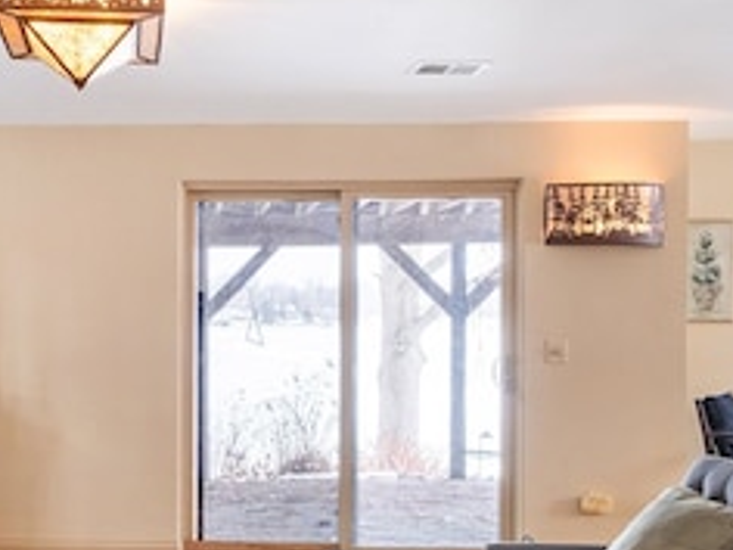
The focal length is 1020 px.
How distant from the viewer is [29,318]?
541 cm

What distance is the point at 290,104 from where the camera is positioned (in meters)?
5.17

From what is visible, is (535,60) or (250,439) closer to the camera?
(535,60)

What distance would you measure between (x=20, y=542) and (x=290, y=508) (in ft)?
5.02

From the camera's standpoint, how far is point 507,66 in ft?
15.1

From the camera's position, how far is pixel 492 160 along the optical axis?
5864mm

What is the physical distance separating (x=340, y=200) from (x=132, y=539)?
2205mm

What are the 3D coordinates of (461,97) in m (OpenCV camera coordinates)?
(0.42, -0.85, 5.20)

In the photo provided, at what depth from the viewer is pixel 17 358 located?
212 inches

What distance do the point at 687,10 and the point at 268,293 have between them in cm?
269

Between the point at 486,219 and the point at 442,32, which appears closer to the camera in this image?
the point at 442,32

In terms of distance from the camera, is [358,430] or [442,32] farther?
[358,430]

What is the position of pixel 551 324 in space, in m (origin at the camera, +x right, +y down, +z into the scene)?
(0.95, 0.28, 5.85)

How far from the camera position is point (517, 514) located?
5.82 m

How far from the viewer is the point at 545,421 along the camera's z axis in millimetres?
5822

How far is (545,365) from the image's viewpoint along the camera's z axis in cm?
584

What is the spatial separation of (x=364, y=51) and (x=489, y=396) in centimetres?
240

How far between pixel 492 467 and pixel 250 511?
136cm

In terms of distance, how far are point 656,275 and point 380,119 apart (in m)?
1.70

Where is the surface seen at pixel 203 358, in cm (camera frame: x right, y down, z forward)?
(-92, 48, 570)

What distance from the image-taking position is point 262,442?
5.77 meters
